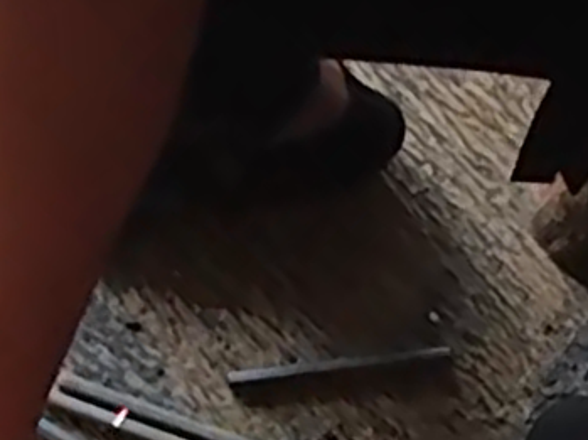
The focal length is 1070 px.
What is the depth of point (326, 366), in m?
0.730
